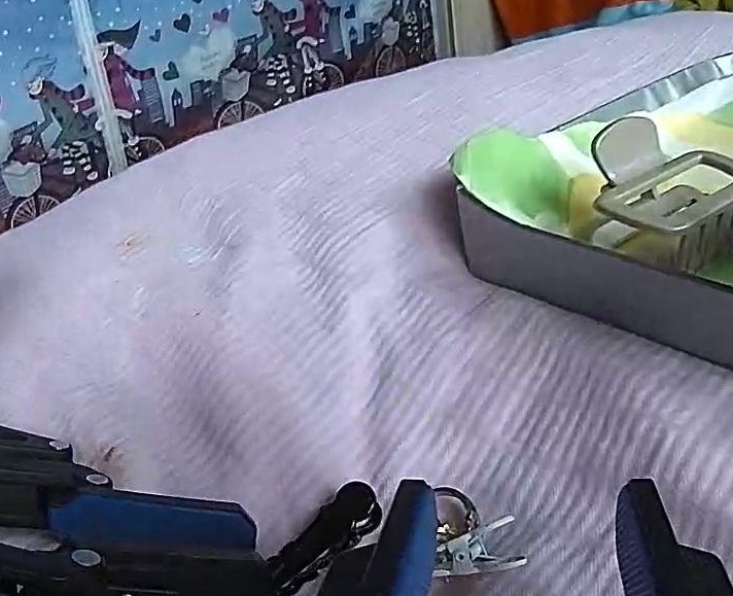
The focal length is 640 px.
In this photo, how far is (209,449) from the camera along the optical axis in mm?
191

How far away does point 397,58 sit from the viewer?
1.197m

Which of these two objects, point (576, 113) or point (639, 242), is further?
point (576, 113)

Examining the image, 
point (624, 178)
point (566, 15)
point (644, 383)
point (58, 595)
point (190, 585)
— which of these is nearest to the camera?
point (58, 595)

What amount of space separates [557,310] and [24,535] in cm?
18.6

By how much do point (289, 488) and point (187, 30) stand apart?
2.870 feet

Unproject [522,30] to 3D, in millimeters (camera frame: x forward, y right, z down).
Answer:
(1333, 330, -620)

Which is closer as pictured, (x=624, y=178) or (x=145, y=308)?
(x=624, y=178)

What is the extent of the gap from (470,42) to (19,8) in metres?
1.012

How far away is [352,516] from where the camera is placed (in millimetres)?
167

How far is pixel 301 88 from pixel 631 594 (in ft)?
3.440

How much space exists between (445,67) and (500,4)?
1.131 metres

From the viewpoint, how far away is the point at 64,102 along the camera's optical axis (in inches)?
31.07

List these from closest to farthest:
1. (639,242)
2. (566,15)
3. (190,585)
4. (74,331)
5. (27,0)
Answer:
(190,585) → (639,242) → (74,331) → (27,0) → (566,15)

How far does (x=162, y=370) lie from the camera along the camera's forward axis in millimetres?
215

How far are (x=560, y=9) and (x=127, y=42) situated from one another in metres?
0.900

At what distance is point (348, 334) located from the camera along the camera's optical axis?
0.219 metres

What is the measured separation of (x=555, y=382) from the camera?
0.590 ft

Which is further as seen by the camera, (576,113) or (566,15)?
(566,15)

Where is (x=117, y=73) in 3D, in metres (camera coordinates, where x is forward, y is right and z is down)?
(0.829, -0.373, -0.320)

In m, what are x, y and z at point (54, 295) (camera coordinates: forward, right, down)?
(0.248, -0.135, -0.003)

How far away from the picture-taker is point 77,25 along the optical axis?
0.771m

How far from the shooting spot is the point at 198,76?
0.913 meters
